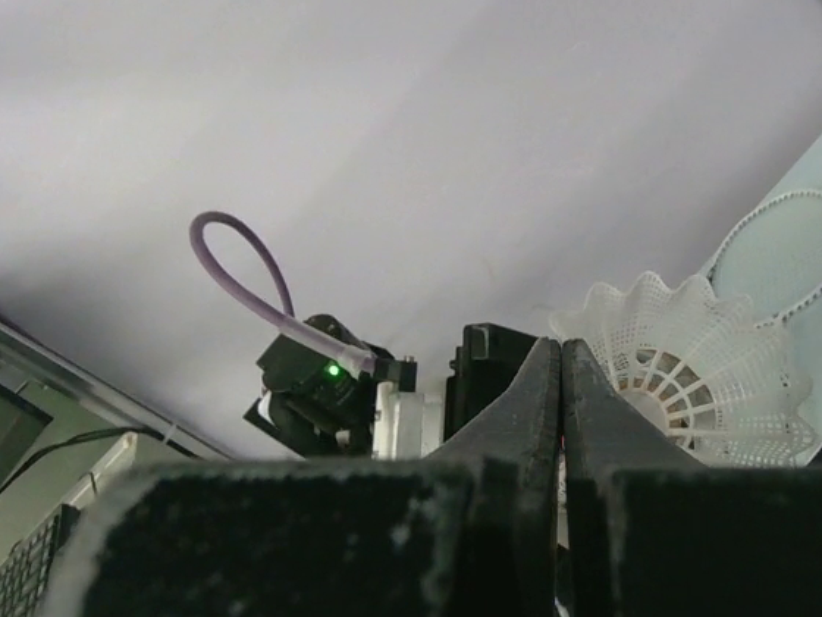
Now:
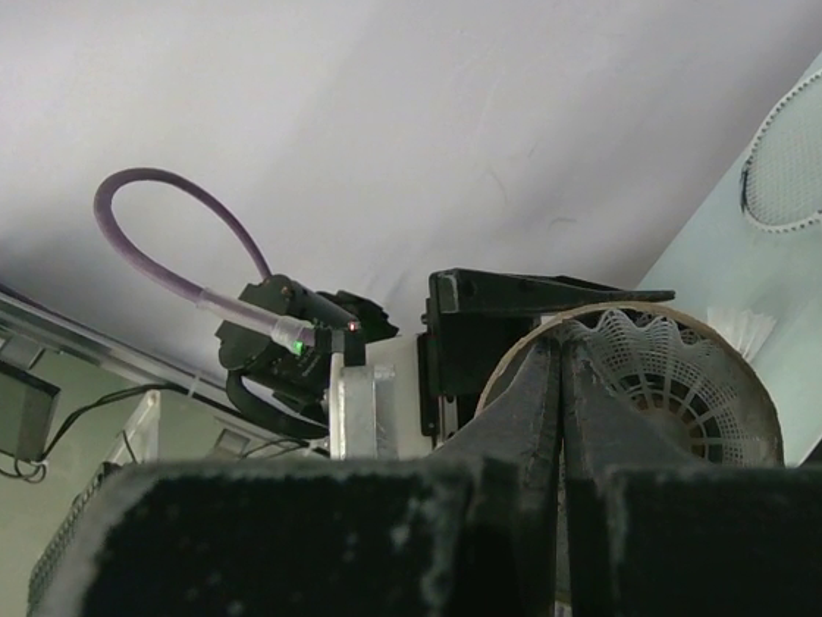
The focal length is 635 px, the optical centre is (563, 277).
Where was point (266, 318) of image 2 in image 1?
[335, 345]
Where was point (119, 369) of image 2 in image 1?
[99, 409]
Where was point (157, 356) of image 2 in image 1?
[139, 400]
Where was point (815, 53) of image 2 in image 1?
[773, 182]
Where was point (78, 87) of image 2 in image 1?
[120, 141]
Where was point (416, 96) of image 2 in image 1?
[424, 182]
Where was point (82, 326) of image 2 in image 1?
[71, 363]
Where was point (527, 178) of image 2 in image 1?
[514, 265]
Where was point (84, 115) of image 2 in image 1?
[120, 166]
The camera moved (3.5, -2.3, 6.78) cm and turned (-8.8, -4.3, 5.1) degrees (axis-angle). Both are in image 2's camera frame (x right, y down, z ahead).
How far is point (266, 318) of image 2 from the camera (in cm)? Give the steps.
Same point in image 1: (335, 345)
Lens distortion: small
Without the rotation = (335, 345) rotated by (8.8, 4.3, -5.1) degrees = (391, 264)
Shift in x = 391 − 266 = 125 px
Pixels from centre = 391 − 563 = -172 px
Depth = (focal length × move right − pixels from centre × move ahead) ÷ shift = (635 × 3.5 − (-172) × 6.78) ÷ 125 = (2222.5 − (-1166.16)) ÷ 125 = 3388.66 ÷ 125 = 27.1 cm
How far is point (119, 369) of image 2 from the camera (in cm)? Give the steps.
Same point in image 1: (99, 409)
Lens distortion: small
Without the rotation = (99, 409) rotated by (8.8, 4.3, -5.1) degrees = (186, 341)
Shift in x = 186 − 119 = 67 px
Pixels from centre = 186 − 563 = -377 px
Depth = (focal length × move right − pixels from centre × move ahead) ÷ shift = (635 × 3.5 − (-377) × 6.78) ÷ 67 = (2222.5 − (-2556.06)) ÷ 67 = 4778.56 ÷ 67 = 71.3 cm
